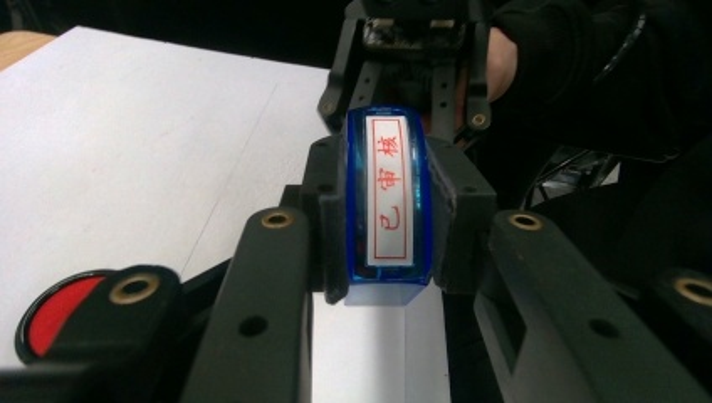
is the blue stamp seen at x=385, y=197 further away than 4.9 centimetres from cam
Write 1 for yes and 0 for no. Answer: 1
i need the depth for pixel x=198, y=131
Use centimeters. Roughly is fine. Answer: Estimated at 39 centimetres.
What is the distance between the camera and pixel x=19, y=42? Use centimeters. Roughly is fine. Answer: That's 51 centimetres.
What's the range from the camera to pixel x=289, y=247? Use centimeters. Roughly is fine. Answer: It's roughly 7 centimetres from the lens.
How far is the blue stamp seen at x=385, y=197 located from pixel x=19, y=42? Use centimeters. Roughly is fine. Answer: Around 67 centimetres, point to point.
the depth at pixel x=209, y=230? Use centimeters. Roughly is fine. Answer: I'd say 30 centimetres.
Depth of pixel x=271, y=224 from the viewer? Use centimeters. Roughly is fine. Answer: Depth: 8 centimetres.
